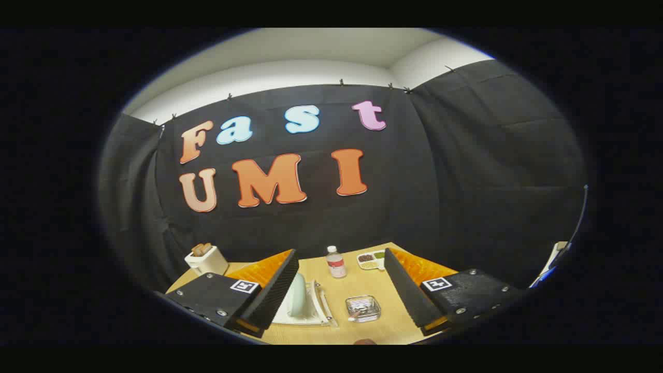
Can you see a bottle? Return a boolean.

true

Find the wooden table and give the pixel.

357,290

